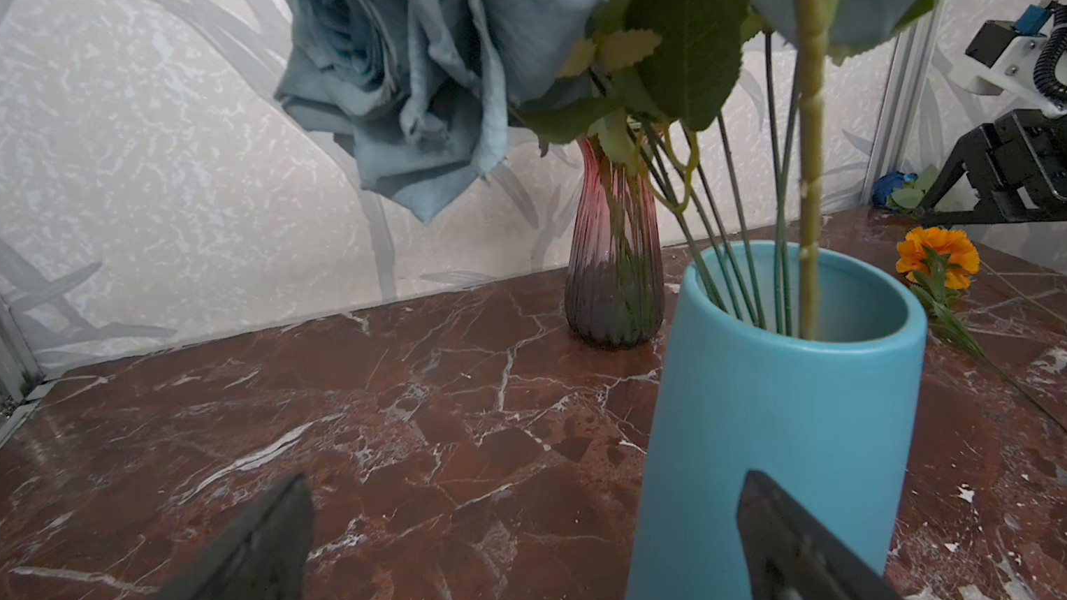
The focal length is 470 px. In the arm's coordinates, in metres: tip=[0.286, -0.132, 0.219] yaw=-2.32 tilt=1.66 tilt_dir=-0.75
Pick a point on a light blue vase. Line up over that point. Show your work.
Light blue vase: pixel (777, 432)
Spot straight below the gripper: below the image
Gap right in the image ≈ 0.071 m
Gap up in the image ≈ 0.035 m
Image right, in the arm's axes = (cos(yaw), sin(yaw)) = (cos(-2.32), sin(-2.32)) = (-0.681, -0.732)
Image up, in the arm's axes = (-sin(yaw), cos(yaw)) = (0.732, -0.681)
Move = gap right · image right + gap up · image up = 0.071 · (-0.681, -0.732) + 0.035 · (0.732, -0.681) = (-0.023, -0.076) m
Target = tip + move = (0.286, -0.132) + (-0.023, -0.076) = (0.263, -0.208) m
Length of the move = √((-0.023)² + (-0.076)²) = 0.079 m
Lined up already (within 0.02 m)? 0.079 ≥ 0.02, so no
